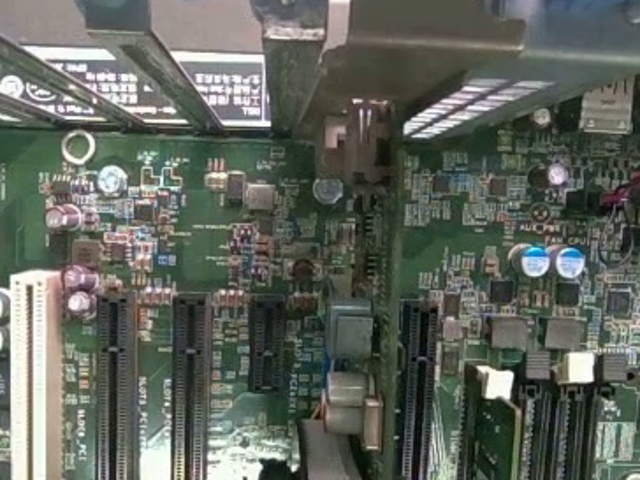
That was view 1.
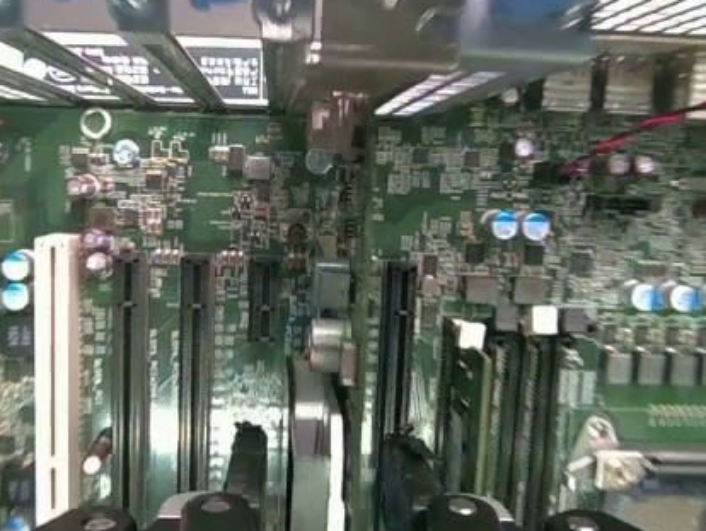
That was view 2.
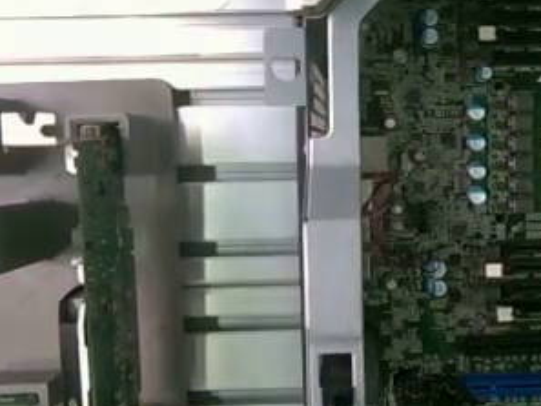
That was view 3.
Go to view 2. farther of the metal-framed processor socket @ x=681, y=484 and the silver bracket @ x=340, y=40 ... The metal-framed processor socket.
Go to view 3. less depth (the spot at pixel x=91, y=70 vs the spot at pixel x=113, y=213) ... The spot at pixel x=113, y=213.
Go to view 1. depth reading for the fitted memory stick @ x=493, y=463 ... 17.7 cm.
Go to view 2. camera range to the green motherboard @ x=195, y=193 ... 20.1 cm.
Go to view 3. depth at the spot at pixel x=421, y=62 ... 34.9 cm.
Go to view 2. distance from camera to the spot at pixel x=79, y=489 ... 20.4 cm.
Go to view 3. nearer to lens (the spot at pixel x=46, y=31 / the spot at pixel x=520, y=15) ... The spot at pixel x=520, y=15.
